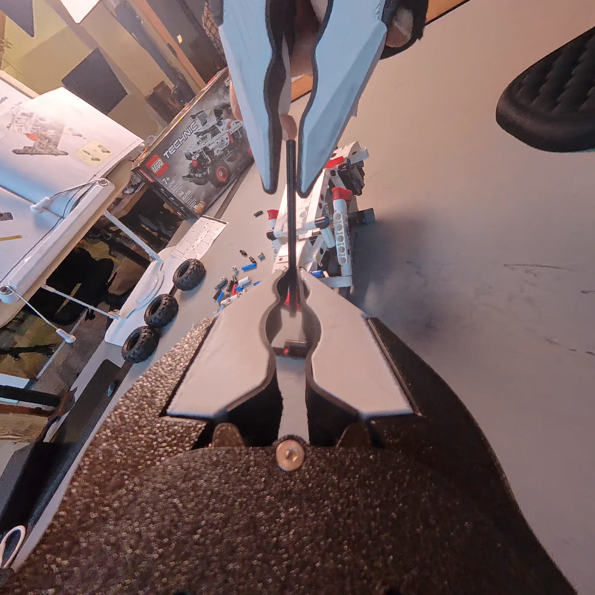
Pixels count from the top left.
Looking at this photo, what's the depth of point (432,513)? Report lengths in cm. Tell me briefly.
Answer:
Looks like 4.4 cm.
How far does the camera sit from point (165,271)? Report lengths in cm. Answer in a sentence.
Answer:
I'd estimate 50.0 cm.
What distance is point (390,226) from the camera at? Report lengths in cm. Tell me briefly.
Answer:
Somewhere near 24.8 cm.
